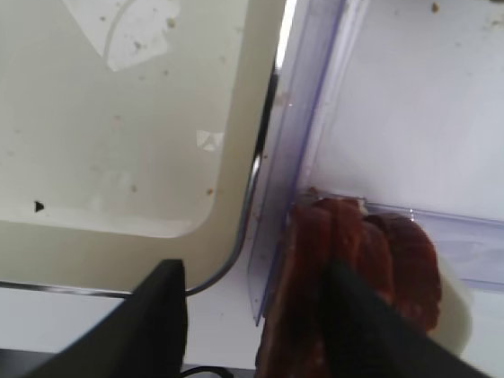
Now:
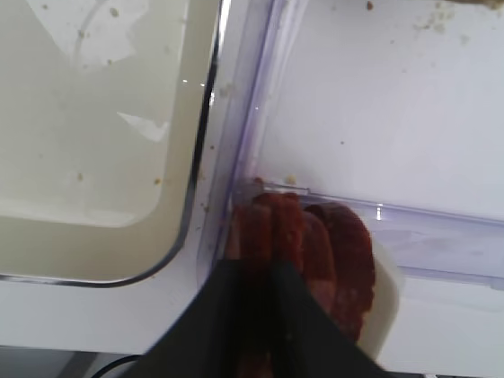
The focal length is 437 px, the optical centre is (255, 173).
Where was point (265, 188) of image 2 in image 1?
[320, 197]
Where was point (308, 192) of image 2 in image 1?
[365, 202]
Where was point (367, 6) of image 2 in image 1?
[433, 8]
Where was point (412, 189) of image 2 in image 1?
[476, 198]
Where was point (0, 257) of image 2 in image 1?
[58, 268]
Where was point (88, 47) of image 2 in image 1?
[144, 58]
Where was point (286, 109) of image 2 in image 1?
[343, 117]
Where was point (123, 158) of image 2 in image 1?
[177, 169]
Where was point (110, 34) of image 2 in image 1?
[167, 45]
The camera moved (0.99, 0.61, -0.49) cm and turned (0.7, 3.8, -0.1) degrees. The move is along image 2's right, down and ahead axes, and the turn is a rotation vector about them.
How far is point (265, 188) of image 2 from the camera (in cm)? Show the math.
In image 1: (320, 197)
Lens distortion: small
Corrected for the turn = (320, 197) rotated by (-0.7, -3.8, 0.1) degrees = (291, 202)
Disparity in x = 291 - 265 = 26 px
Pixels from centre = 291 - 255 = 36 px
Depth = (focal length * move right - pixels from centre * move ahead) / disparity = (437 * 0.99 - 36 * (-0.49)) / 26 = (432.63 - (-17.64)) / 26 = 450.27 / 26 = 17.3 cm
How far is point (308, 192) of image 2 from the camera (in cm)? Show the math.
In image 1: (365, 202)
Lens distortion: small
Corrected for the turn = (365, 202) rotated by (-0.7, -3.8, 0.1) degrees = (335, 207)
Disparity in x = 335 - 308 = 27 px
Pixels from centre = 335 - 255 = 80 px
Depth = (focal length * move right - pixels from centre * move ahead) / disparity = (437 * 0.99 - 80 * (-0.49)) / 27 = (432.63 - (-39.2)) / 27 = 471.83 / 27 = 17.5 cm
